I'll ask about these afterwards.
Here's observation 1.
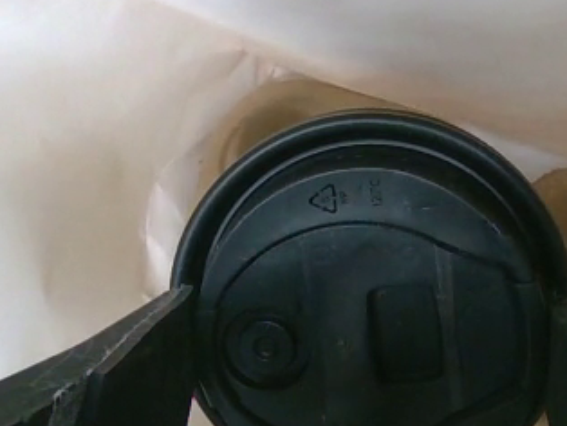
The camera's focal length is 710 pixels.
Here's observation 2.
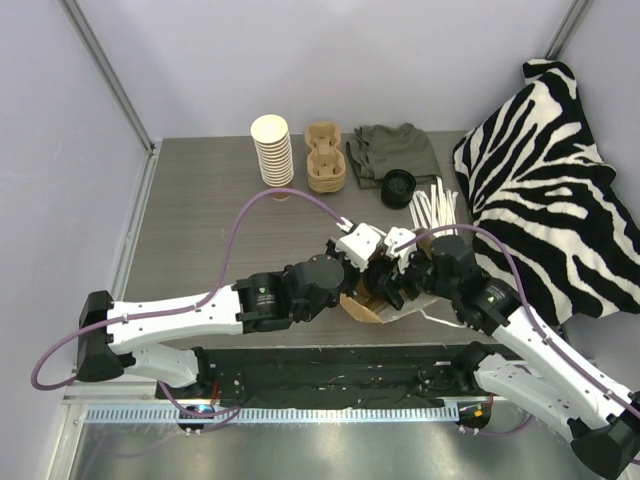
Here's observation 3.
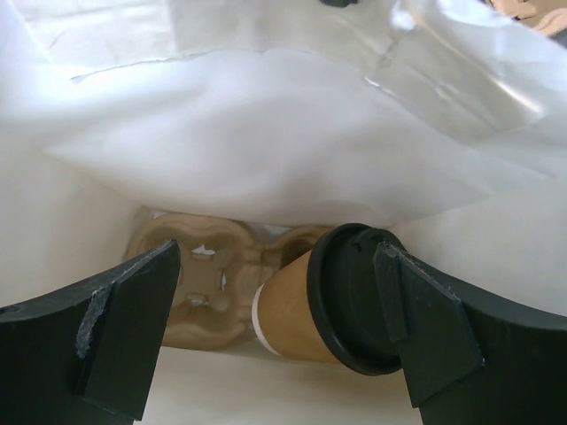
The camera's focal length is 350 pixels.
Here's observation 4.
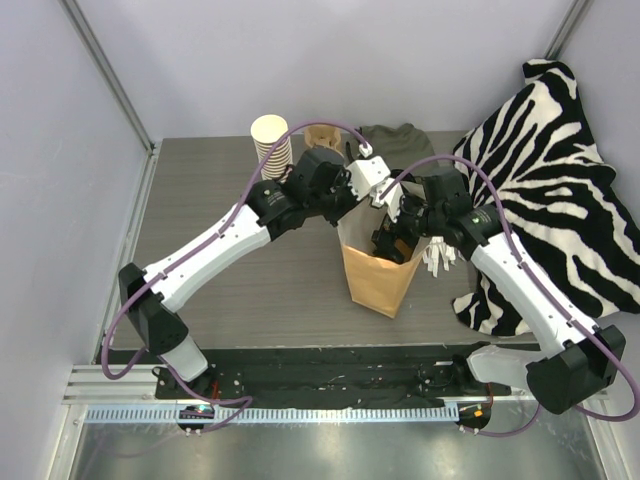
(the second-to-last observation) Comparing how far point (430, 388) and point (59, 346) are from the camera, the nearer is point (59, 346).
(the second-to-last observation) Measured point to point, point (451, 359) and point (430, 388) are 19 mm apart.
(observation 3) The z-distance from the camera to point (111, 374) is 93 mm.
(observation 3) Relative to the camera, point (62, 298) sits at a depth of 84 mm.
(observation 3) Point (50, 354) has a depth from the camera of 69 mm.
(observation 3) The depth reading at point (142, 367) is 113 mm.
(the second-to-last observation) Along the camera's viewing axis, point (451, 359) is 88 mm out.
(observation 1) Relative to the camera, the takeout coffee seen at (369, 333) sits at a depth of 140 mm.
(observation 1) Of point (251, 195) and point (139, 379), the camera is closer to point (139, 379).
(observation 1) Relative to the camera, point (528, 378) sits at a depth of 135 mm.
